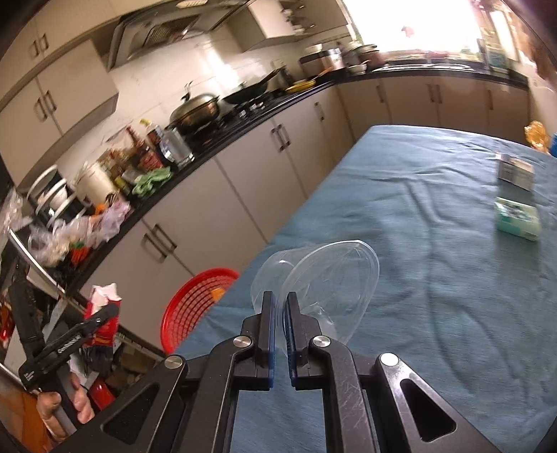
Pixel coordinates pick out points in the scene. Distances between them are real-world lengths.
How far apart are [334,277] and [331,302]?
0.060 ft

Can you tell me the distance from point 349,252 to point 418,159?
0.32m

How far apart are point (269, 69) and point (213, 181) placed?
4.468ft

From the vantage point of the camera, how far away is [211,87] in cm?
127.0

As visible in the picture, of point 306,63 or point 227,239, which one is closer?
point 227,239

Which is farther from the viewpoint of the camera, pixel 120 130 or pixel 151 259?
pixel 120 130

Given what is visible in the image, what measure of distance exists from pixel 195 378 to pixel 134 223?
0.79m

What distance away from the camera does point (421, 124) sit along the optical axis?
3.723 feet

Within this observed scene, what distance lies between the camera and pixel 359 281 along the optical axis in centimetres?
14.9

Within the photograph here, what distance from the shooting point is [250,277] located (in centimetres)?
28.3

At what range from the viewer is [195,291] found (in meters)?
0.45

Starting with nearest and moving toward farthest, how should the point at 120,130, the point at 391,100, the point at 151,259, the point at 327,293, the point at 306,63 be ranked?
the point at 327,293 → the point at 151,259 → the point at 120,130 → the point at 391,100 → the point at 306,63

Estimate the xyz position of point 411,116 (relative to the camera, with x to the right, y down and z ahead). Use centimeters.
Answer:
(88.9, -75.6, 115.0)

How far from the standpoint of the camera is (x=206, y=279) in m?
0.45

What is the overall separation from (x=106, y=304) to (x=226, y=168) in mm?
795

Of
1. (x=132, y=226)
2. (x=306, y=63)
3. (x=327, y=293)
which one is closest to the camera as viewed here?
(x=327, y=293)

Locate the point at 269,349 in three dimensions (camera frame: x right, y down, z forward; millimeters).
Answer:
(-3, 46, 72)

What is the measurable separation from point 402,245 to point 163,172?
89.4 centimetres

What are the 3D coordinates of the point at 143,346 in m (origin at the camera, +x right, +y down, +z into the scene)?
(-0.620, 0.537, 0.759)

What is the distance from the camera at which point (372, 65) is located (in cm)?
123.6

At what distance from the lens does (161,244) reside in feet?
2.53

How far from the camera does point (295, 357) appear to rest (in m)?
0.07

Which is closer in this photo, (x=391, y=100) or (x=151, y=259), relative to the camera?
(x=151, y=259)
